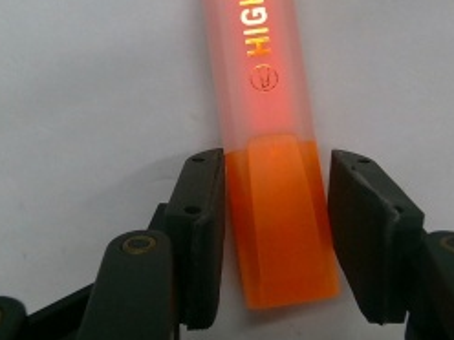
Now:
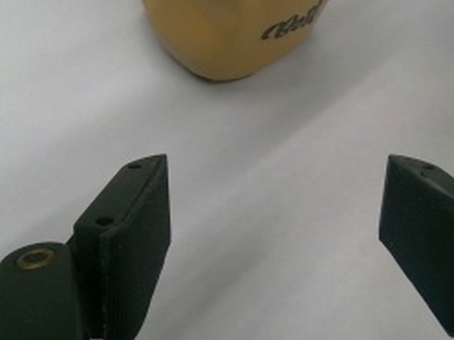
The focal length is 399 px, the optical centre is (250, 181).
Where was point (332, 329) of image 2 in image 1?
out of view
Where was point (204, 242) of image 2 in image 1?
[398, 32]
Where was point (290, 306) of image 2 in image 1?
out of view
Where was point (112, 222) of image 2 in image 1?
on the gripper
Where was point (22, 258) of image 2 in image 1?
on the gripper
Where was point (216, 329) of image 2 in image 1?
[386, 138]
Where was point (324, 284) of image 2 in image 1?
out of view
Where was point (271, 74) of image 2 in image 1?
out of view
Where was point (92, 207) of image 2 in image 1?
on the gripper
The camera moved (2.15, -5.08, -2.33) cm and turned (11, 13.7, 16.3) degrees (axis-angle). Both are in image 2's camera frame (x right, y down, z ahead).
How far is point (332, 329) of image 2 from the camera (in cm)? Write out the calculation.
In image 1: out of view, so can't triangulate
Depth ≈ 15.3 cm
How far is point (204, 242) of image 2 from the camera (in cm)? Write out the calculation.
In image 1: (398, 32)
Lens distortion: small
Corrected for the turn = (398, 32) rotated by (-11, -13.7, -16.3) degrees = (260, 100)
Parallax in y = 100 − 242 = -142 px
Pixels from centre = 100 − 181 = -81 px
Depth = (focal length × move down − pixels from centre × move ahead) / parallax = (399 × (-5.08) − (-81) × (-2.33)) / (-142) = (-2026.92 − 188.73) / (-142) = -2215.65 / (-142) = 15.6 cm
